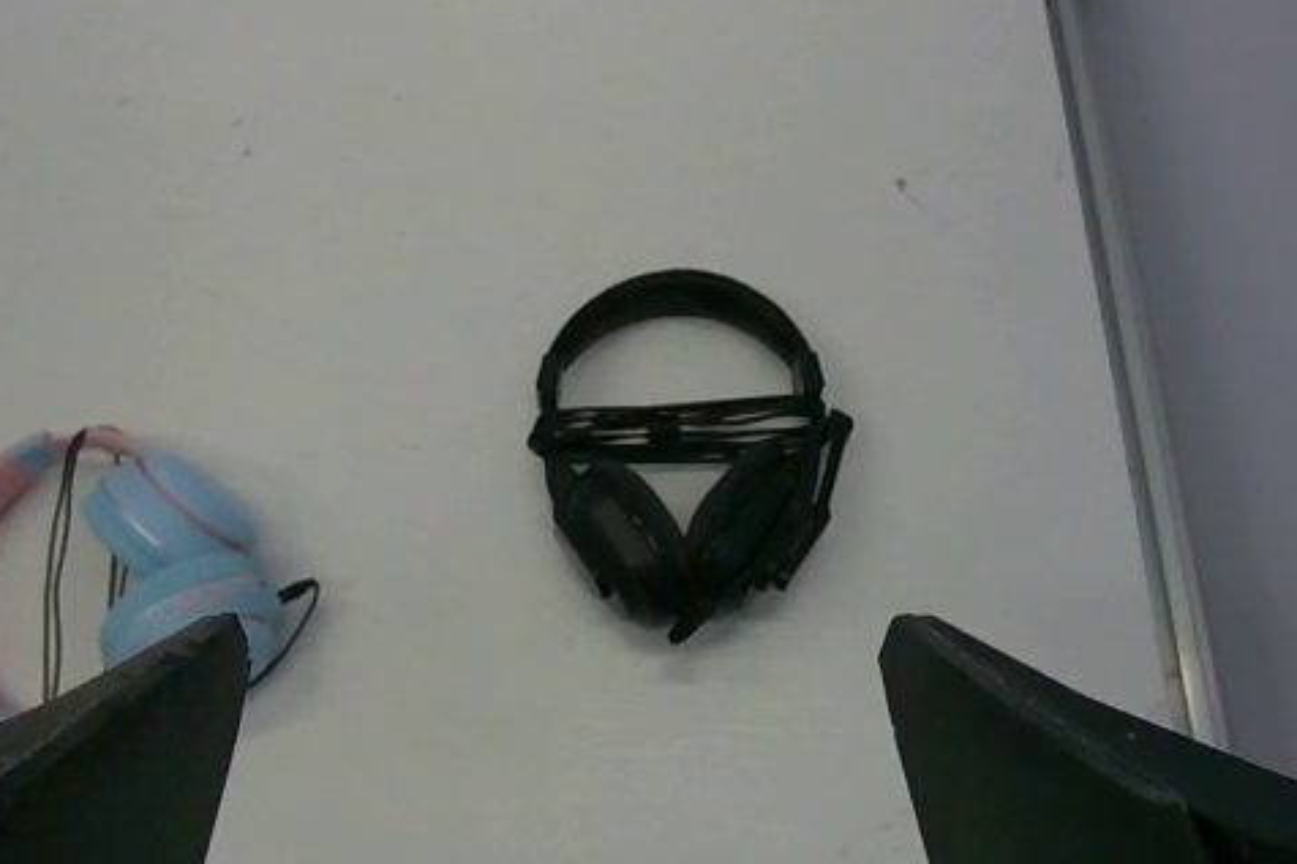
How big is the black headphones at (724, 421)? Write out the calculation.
Physical span ≈ 16.5 cm
Endpoints: (554, 514), (820, 370)
Span in pixels = sqrt((820 - 554)^2 + (514 - 370)^2) = 302 px
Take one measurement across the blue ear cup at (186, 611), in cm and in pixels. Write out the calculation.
Physical span ≈ 8.0 cm
Endpoints: (114, 605), (277, 620)
Span in pixels = sqrt((277 - 114)^2 + (620 - 605)^2) = 164 px
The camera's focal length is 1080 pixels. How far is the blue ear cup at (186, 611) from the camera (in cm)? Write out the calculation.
Distance = focal length * physical span / span in pixels = 1080 * 8.0 / 164 = 52.7 cm
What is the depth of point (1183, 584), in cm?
56.5
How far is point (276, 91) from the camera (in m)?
0.732
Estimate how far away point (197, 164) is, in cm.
71.4
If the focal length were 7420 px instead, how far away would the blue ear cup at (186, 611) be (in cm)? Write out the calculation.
Distance = focal length * physical span / span in pixels = 7420 * 8.0 / 164 = 362.0 cm
